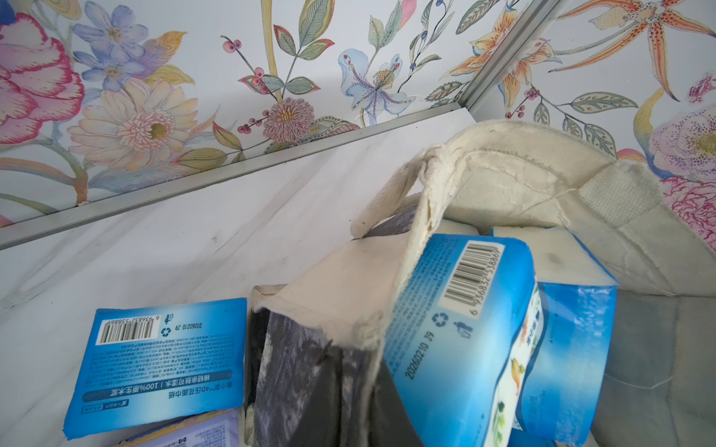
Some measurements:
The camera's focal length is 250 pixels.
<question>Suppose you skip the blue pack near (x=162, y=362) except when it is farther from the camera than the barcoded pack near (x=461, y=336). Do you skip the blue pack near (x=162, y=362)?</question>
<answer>no</answer>
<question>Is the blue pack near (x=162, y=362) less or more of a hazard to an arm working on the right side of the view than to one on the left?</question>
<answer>less</answer>
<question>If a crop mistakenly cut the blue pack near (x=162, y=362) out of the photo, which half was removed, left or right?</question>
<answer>left</answer>
